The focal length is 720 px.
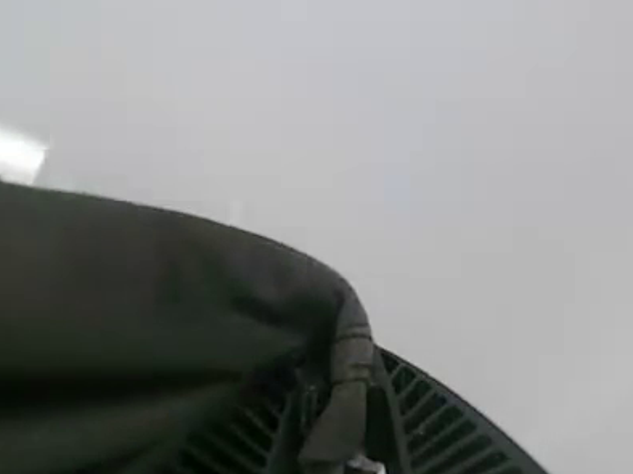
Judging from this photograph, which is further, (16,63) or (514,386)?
(514,386)

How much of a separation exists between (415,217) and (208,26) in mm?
197

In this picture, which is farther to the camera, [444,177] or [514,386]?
[514,386]

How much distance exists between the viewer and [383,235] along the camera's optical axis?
546 millimetres

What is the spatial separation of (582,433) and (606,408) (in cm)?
3.1

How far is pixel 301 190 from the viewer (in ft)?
1.761

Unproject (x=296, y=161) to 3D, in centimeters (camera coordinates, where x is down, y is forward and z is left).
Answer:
(-5.5, 52.8, 1.4)

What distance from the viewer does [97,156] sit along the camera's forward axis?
52.3 centimetres

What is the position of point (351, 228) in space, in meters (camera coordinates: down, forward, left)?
(-0.006, 0.546, -0.026)

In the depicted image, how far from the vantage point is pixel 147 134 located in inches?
20.44

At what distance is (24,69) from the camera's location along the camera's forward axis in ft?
1.609

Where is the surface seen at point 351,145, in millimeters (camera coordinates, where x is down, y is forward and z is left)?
(-66, 520, -25)

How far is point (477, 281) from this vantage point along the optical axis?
55.6 centimetres

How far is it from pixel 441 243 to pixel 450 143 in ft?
0.259

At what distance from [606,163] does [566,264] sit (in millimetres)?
85

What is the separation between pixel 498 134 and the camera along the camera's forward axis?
1.667 feet

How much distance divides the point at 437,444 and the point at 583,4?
0.442m

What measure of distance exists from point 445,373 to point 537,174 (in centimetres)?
18.3

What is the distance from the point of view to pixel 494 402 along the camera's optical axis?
59.9 centimetres

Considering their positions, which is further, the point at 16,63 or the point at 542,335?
the point at 542,335

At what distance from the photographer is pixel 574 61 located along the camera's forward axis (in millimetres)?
483
